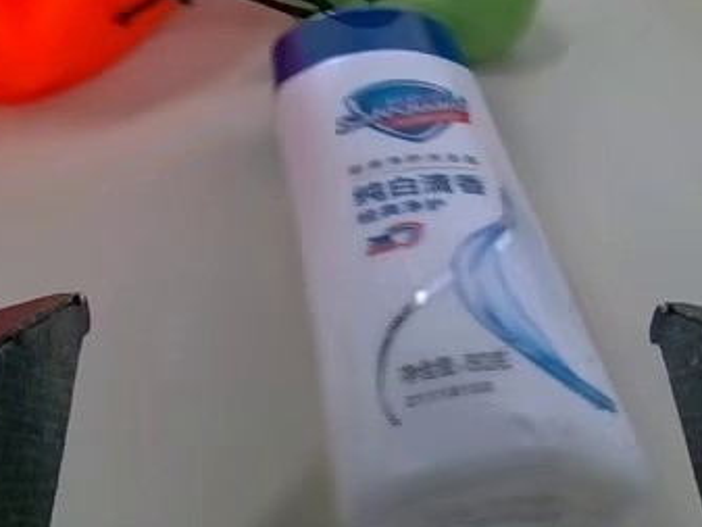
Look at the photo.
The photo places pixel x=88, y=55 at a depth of 20.5 cm.
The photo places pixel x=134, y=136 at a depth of 19.6 cm.
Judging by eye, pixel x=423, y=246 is 13.5 cm from the camera.
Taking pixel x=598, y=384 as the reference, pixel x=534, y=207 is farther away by 6.2 cm.
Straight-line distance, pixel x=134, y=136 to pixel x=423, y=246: 9.2 cm.
